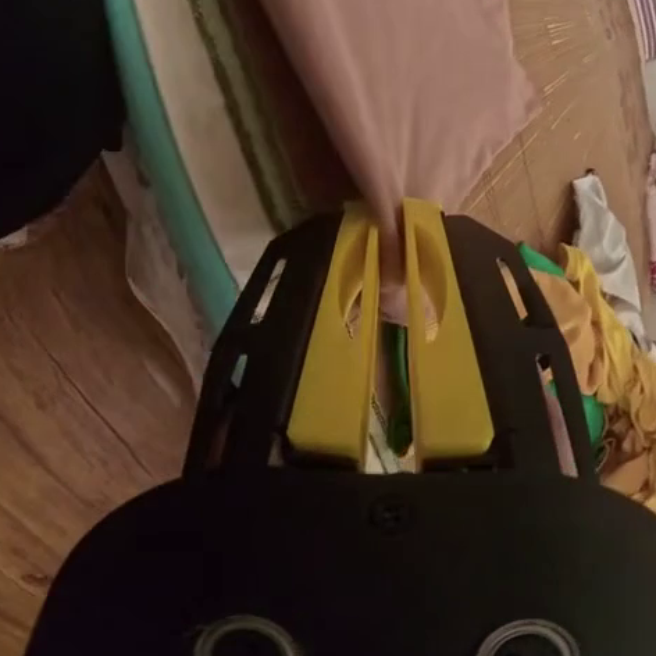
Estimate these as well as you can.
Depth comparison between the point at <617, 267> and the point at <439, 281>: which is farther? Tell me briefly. It would be the point at <617, 267>.
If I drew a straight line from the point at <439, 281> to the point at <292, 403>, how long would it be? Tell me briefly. My estimate is 44 mm.
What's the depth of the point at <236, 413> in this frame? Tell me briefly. Somewhere near 72 mm.
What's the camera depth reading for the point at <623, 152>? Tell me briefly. Its depth is about 705 mm.
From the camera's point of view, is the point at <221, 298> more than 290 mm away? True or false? false
